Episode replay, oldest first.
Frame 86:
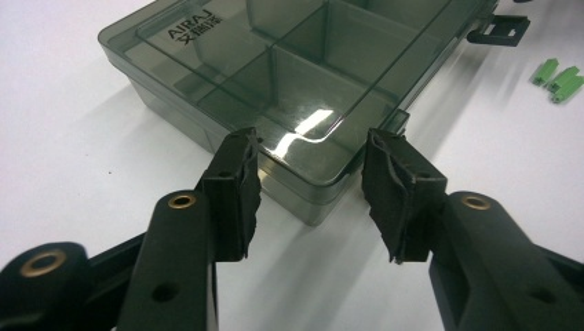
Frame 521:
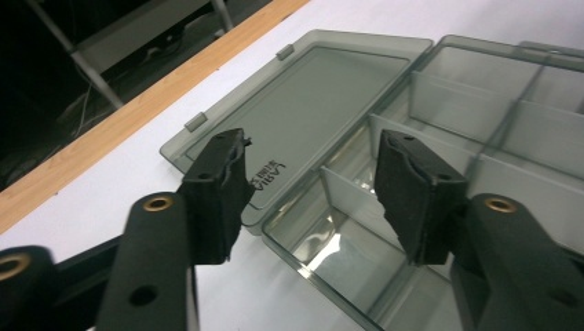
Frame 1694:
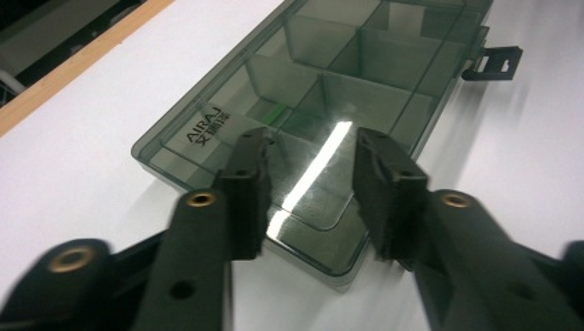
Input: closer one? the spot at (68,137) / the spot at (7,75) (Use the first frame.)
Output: The spot at (68,137)
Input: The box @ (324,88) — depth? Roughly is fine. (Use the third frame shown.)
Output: 18 centimetres
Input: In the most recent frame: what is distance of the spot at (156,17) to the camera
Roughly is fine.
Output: 36 centimetres
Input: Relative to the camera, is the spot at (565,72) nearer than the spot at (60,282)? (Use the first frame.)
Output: No
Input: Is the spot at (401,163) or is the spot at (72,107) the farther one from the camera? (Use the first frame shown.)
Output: The spot at (72,107)
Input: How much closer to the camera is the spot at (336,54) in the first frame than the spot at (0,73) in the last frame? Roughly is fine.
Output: 105 centimetres
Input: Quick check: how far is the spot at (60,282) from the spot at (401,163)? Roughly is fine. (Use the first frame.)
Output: 8 centimetres
